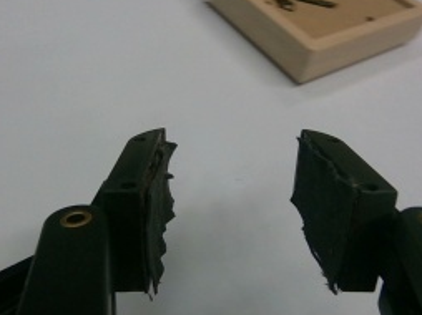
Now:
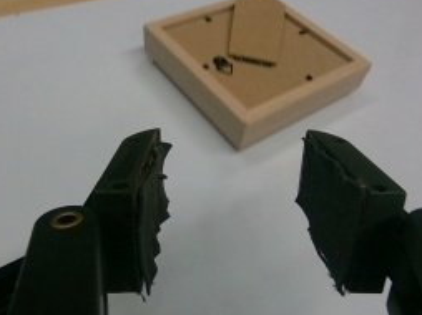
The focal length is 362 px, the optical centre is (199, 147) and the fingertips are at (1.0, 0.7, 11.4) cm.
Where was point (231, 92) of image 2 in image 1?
[295, 24]
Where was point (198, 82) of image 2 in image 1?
[262, 15]
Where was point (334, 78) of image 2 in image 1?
[395, 21]
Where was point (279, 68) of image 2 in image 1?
[340, 10]
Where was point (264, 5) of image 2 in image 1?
out of view
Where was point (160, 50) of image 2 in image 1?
out of view
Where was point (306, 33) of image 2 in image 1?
out of view
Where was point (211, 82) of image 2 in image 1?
[275, 15]
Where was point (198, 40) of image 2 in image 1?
out of view
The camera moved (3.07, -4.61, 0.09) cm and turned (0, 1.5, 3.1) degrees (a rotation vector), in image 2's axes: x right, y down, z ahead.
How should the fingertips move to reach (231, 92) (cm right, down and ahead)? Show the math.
Same point in image 1: (295, 24)
Lens distortion: small
With the camera's turn undone = (295, 24) rotated by (0, -1.5, -3.1) degrees = (278, 20)
Shift in y = 20 − 92 = -72 px
Pixels from centre = 20 − 147 = -127 px
Depth = (focal length × move down − pixels from centre × move ahead) / shift = (362 × (-4.61) − (-127) × 0.09) / (-72) = (-1668.82 − (-11.43)) / (-72) = -1657.39 / (-72) = 23.0 cm
Right of the camera = (x − centre x) × depth / focal length = (231 − 199) × 23.0 / 362 = 2.0 cm
Down from the camera = (y − centre y) × depth / focal length = (92 − 147) × 23.0 / 362 = -3.5 cm
From the fingertips = (right, down, depth) − fingertips = (2.0, -3.5, 23.0) − (1.0, 0.7, 11.4) = (1.0, -4.2, 11.6) cm
If I closed now, would that point be between the fingertips? no
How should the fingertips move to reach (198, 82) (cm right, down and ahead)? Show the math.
Same point in image 1: (262, 15)
Lens distortion: small
With the camera's turn undone = (262, 15) rotated by (0, -1.5, -3.1) degrees = (245, 13)
Shift in y = 13 − 82 = -69 px
Pixels from centre = 13 − 147 = -134 px
Depth = (focal length × move down − pixels from centre × move ahead) / shift = (362 × (-4.61) − (-134) × 0.09) / (-69) = (-1668.82 − (-12.06)) / (-69) = -1656.76 / (-69) = 24.0 cm
Right of the camera = (x − centre x) × depth / focal length = (198 − 199) × 24.0 / 362 = -0.1 cm
Down from the camera = (y − centre y) × depth / focal length = (82 − 147) × 24.0 / 362 = -4.3 cm
From the fingertips = (right, down, depth) − fingertips = (-0.1, -4.3, 24.0) − (1.0, 0.7, 11.4) = (-1.1, -5.0, 12.6) cm
If I closed now, would that point be between the fingertips? no
